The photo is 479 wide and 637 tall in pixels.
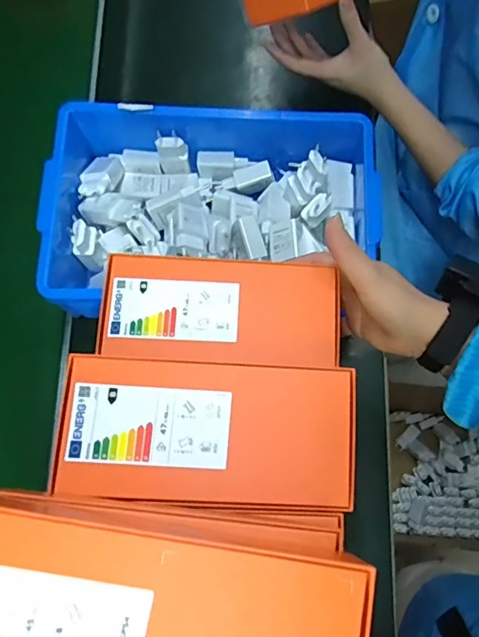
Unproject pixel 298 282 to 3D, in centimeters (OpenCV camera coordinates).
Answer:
(5.0, -2.6, 39.3)

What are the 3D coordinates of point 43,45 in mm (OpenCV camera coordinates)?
(-278, -389, 822)

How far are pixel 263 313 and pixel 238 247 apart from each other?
0.219 meters

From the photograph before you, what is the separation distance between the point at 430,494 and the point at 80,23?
115.9cm

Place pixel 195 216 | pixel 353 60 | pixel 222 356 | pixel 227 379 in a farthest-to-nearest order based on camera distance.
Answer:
pixel 353 60, pixel 195 216, pixel 222 356, pixel 227 379

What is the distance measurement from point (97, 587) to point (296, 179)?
508mm

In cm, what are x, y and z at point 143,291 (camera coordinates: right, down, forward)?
(-7.0, -1.6, 39.1)

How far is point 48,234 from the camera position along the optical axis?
578mm

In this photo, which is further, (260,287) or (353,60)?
(353,60)

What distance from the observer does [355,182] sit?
0.633m

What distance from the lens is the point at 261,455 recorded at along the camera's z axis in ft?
0.948

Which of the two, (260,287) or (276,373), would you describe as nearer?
(276,373)

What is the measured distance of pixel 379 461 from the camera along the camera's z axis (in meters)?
0.546

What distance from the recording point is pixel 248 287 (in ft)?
1.277

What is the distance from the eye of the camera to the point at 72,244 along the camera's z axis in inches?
24.06

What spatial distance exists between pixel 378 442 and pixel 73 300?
0.380 metres

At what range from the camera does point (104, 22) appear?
0.824 m

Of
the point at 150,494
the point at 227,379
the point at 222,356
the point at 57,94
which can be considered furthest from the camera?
the point at 57,94

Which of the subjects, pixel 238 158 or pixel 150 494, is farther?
pixel 238 158

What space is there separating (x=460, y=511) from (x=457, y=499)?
30mm

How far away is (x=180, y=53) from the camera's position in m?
0.812

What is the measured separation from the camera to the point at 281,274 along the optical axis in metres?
0.397
